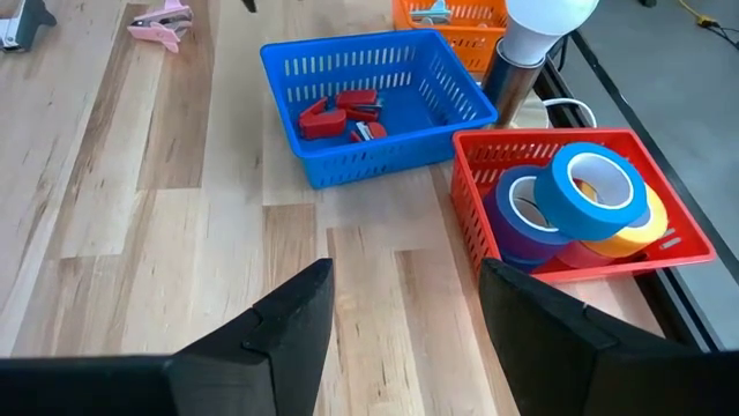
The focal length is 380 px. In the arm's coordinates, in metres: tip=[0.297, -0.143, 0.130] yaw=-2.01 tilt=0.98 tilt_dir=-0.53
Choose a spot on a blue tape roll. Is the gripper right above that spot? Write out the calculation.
Blue tape roll: at (589, 220)
Going straight down, the gripper lands at: (361, 374)
Gap right in the picture ≈ 0.124 m
Gap up in the picture ≈ 0.073 m
Picture right, in the arm's axes = (cos(yaw), sin(yaw)) = (cos(-2.01), sin(-2.01)) = (-0.425, -0.905)
Picture up, in the arm's axes = (-sin(yaw), cos(yaw)) = (0.905, -0.425)
Move = gap right × picture right + gap up × picture up = 0.124 × (-0.425, -0.905) + 0.073 × (0.905, -0.425) = (0.013, -0.143) m
Target = tip + move = (0.297, -0.143) + (0.013, -0.143) = (0.310, -0.286) m
Length of the move = √(0.013² + (-0.143)²) = 0.144 m
Lined up (within 0.02 m)? 0.144 ≥ 0.02, so no
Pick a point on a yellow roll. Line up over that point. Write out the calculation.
Yellow roll: at (637, 236)
Going straight down, the gripper lands at: (361, 374)
Gap right in the picture ≈ 0.173 m
Gap up in the picture ≈ 0.078 m
Picture right, in the arm's axes = (cos(yaw), sin(yaw)) = (cos(-2.01), sin(-2.01)) = (-0.425, -0.905)
Picture up, in the arm's axes = (-sin(yaw), cos(yaw)) = (0.905, -0.425)
Move = gap right × picture right + gap up × picture up = 0.173 × (-0.425, -0.905) + 0.078 × (0.905, -0.425) = (-0.003, -0.190) m
Target = tip + move = (0.297, -0.143) + (-0.003, -0.190) = (0.294, -0.333) m
Length of the move = √((-0.003)² + (-0.190)²) = 0.190 m
Already lined up (within 0.02 m)? 0.190 ≥ 0.02, so no
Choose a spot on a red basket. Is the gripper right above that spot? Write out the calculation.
Red basket: at (491, 149)
Going straight down, the gripper lands at: (361, 374)
Gap right in the picture ≈ 0.087 m
Gap up in the picture ≈ 0.148 m
Picture right, in the arm's axes = (cos(yaw), sin(yaw)) = (cos(-2.01), sin(-2.01)) = (-0.425, -0.905)
Picture up, in the arm's axes = (-sin(yaw), cos(yaw)) = (0.905, -0.425)
Move = gap right × picture right + gap up × picture up = 0.087 × (-0.425, -0.905) + 0.148 × (0.905, -0.425) = (0.097, -0.142) m
Target = tip + move = (0.297, -0.143) + (0.097, -0.142) = (0.394, -0.285) m
Length of the move = √(0.097² + (-0.142)²) = 0.172 m
Lined up (within 0.02 m)? 0.172 ≥ 0.02, so no
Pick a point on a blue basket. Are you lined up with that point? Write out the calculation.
Blue basket: at (404, 64)
Going straight down, the gripper lands at: (361, 374)
Gap right in the picture ≈ 0.027 m
Gap up in the picture ≈ 0.255 m
Picture right, in the arm's axes = (cos(yaw), sin(yaw)) = (cos(-2.01), sin(-2.01)) = (-0.425, -0.905)
Picture up, in the arm's axes = (-sin(yaw), cos(yaw)) = (0.905, -0.425)
Move = gap right × picture right + gap up × picture up = 0.027 × (-0.425, -0.905) + 0.255 × (0.905, -0.425) = (0.219, -0.133) m
Target = tip + move = (0.297, -0.143) + (0.219, -0.133) = (0.516, -0.276) m
Length of the move = √(0.219² + (-0.133)²) = 0.256 m
Lined up (within 0.02 m)? 0.256 ≥ 0.02, so no
